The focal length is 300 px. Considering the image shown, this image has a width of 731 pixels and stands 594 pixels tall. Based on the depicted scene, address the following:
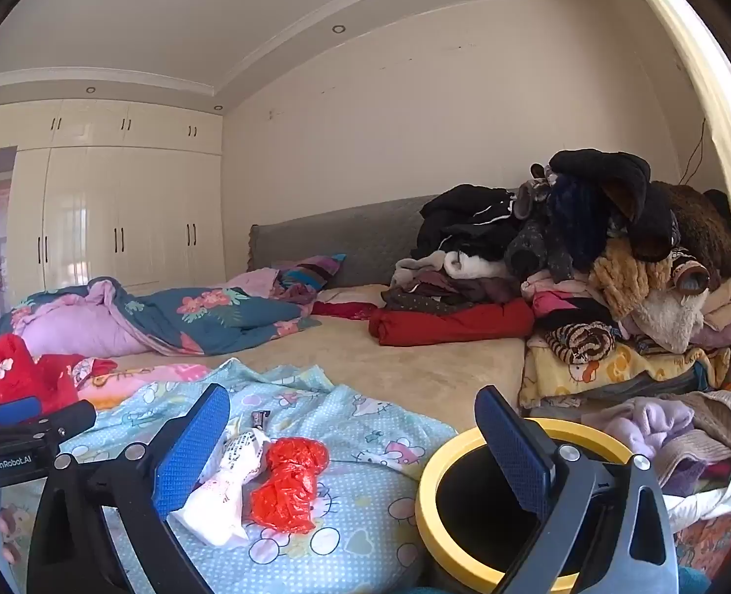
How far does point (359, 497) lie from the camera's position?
283 mm

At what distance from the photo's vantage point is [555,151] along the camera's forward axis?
52.01 inches

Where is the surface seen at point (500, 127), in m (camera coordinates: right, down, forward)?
(0.815, -1.009, 1.461)

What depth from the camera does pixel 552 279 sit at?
2.630 feet

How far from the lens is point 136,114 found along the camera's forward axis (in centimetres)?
194.2

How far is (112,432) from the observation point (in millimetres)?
344

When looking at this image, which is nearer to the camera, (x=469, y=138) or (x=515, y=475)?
(x=515, y=475)

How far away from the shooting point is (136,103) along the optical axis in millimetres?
1899

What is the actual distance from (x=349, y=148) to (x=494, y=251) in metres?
1.520

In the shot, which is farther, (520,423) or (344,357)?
(344,357)

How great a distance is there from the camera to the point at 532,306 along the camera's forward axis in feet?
2.870

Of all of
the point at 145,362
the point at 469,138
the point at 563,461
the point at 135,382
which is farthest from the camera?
the point at 469,138

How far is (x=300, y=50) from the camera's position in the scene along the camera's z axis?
1960mm

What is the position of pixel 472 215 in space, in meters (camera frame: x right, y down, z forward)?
(0.448, -0.342, 1.172)

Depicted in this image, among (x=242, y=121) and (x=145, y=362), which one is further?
(x=242, y=121)

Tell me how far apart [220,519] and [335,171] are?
88.87 inches

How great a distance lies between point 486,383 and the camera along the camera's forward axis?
60.0cm

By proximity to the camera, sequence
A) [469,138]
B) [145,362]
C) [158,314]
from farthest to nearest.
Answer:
[469,138]
[158,314]
[145,362]

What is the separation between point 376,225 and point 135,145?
256.0 cm

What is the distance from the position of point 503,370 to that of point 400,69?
2.081 metres

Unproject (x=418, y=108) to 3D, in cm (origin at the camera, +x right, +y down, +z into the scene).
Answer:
(36.3, -125.2, 170.3)

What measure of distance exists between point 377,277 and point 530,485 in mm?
1686

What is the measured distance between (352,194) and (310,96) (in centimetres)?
105.6
